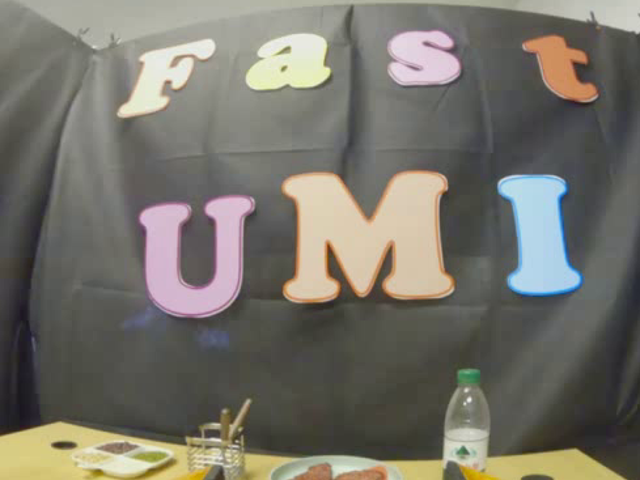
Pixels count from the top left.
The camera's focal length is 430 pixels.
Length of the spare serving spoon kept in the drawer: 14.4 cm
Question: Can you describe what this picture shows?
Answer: A yellow table with a divided dish, a wire basket, a plate of food and a clear bottle stands in front of a dark backdrop with large colorful letters spelling "Fast UMI".

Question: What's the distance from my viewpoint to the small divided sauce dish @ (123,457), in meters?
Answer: 0.64

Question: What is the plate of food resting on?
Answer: The plate of food is resting on the yellow table.

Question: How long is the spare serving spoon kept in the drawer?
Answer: The spare serving spoon is 14.4 cm long.

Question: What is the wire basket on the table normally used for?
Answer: It is normally used for holding small items such as utensils.

